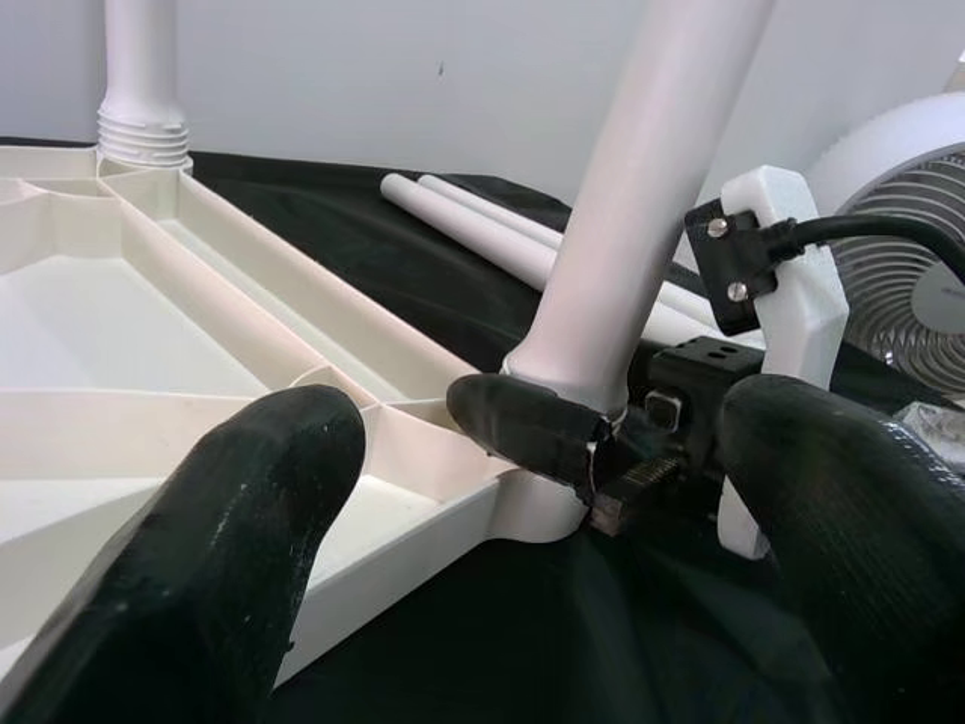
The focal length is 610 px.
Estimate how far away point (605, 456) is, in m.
0.185
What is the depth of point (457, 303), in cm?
42.3
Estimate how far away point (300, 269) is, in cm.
30.6
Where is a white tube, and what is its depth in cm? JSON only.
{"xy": [688, 67], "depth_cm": 18.2}
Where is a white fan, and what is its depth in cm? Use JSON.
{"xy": [899, 166], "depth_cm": 50.4}
